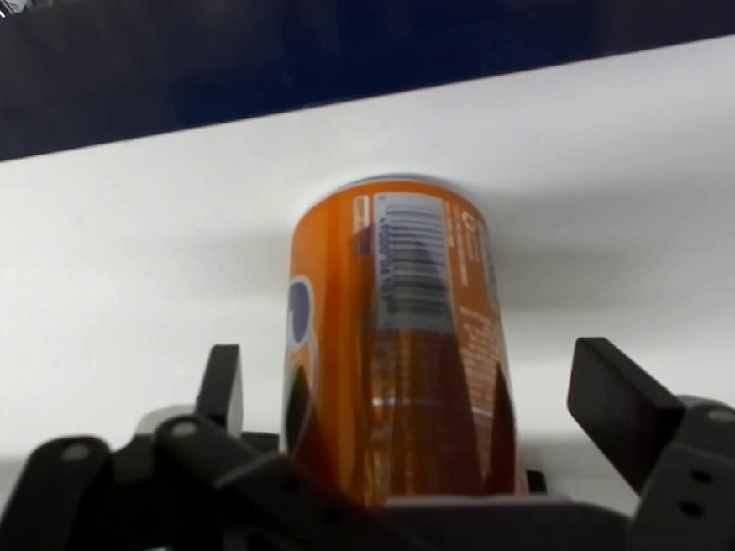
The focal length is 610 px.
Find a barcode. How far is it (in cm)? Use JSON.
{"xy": [413, 284], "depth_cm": 14.4}
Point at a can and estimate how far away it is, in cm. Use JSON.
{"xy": [398, 431], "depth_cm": 12.9}
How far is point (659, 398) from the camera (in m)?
0.12
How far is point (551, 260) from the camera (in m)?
0.19
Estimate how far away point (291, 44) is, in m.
0.16
